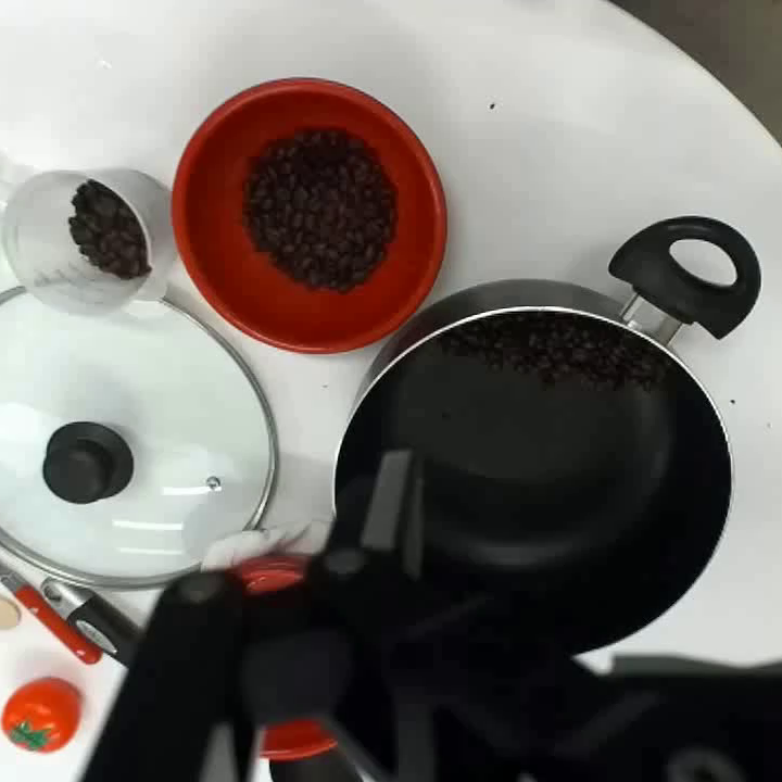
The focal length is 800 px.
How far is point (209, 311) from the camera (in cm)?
54.2
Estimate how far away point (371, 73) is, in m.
0.492
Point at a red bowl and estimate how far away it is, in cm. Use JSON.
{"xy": [294, 318], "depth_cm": 47.4}
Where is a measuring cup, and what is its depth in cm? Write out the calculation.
Position in the image: (37, 249)
Edges: (52, 307), (70, 171)
Apparent size = √((70 − 52)² + (307 − 171)²) = 137 px
Actual size ≈ 9.1 cm
Distance = focal length × actual size ÷ apparent size = 800 × 9.1 ÷ 137 = 53.1 cm
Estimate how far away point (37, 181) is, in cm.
50.3
